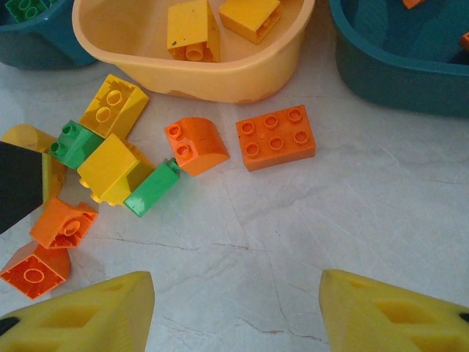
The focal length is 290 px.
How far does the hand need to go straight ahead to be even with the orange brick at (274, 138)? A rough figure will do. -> 111 mm
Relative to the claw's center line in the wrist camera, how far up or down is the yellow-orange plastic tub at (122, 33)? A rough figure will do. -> Up: 75 mm
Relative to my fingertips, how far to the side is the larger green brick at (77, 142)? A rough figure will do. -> Left: 118 mm
